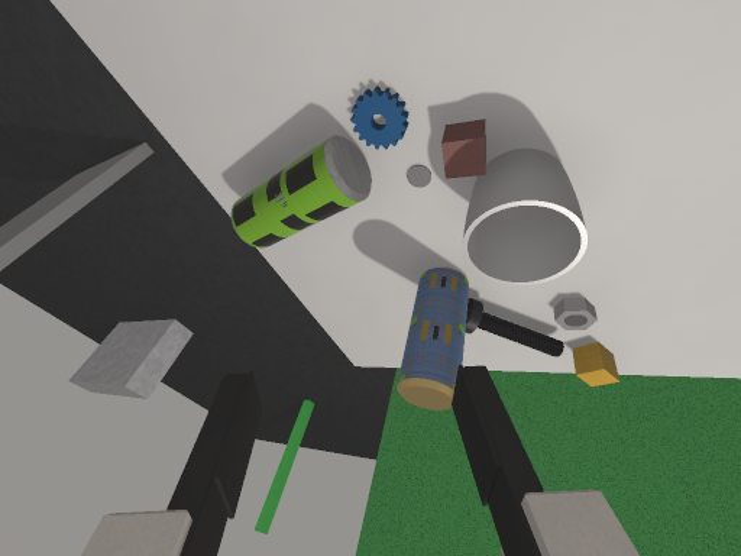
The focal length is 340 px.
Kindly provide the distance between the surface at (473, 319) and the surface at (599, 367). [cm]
14.8 cm
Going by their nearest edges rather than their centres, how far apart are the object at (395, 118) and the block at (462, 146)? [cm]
2.7 cm
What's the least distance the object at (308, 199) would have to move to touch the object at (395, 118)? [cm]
0.8 cm
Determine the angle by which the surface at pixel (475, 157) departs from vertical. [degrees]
90°
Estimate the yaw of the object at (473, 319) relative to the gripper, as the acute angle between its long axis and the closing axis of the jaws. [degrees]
14°
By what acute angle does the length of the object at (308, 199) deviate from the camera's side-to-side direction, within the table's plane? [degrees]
37°
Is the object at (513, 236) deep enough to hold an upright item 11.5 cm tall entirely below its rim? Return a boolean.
False
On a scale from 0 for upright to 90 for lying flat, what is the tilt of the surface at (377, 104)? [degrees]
90°
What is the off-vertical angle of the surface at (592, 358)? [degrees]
0°
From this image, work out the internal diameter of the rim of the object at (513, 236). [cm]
6.9 cm
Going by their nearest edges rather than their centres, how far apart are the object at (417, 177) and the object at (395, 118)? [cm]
2.5 cm
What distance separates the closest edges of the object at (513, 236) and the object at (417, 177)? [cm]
3.5 cm
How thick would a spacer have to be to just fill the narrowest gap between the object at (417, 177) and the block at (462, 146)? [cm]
1.8 cm
